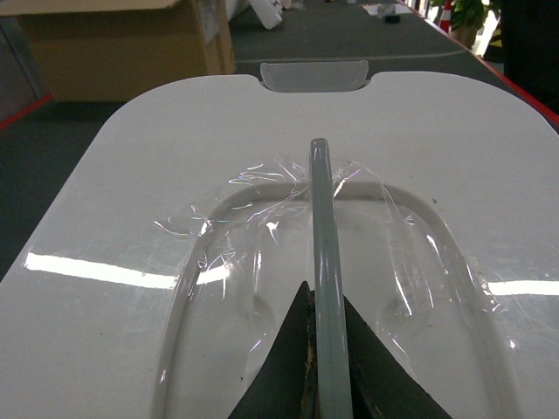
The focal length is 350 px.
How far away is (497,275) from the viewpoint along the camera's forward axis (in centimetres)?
12.0

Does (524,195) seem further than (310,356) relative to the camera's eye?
Yes

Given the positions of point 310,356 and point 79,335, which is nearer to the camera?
point 310,356

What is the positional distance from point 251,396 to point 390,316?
6.6 cm

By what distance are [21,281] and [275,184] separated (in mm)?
102

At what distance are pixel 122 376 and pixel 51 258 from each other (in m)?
0.06

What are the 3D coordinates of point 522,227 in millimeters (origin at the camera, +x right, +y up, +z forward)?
(91, -4, 134)

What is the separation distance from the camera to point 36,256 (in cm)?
13.4

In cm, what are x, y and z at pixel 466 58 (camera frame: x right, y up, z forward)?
(56.5, 49.7, 108.5)

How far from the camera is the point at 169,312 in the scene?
0.376ft

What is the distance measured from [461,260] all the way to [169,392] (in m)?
0.10

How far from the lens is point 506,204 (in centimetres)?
14.2

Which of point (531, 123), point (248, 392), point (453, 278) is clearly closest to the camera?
point (248, 392)

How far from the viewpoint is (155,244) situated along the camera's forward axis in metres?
0.14

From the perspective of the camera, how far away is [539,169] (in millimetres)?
156

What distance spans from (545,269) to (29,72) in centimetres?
127.4

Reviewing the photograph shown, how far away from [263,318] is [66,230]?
0.298 feet

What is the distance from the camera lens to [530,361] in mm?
100

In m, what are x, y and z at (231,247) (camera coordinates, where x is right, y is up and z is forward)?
(-0.021, -0.011, 0.134)

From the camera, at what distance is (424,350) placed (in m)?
0.10

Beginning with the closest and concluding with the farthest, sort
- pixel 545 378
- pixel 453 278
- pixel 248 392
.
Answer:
1. pixel 248 392
2. pixel 545 378
3. pixel 453 278

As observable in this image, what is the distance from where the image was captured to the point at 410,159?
0.16 metres

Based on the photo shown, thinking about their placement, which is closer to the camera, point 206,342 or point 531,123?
point 206,342
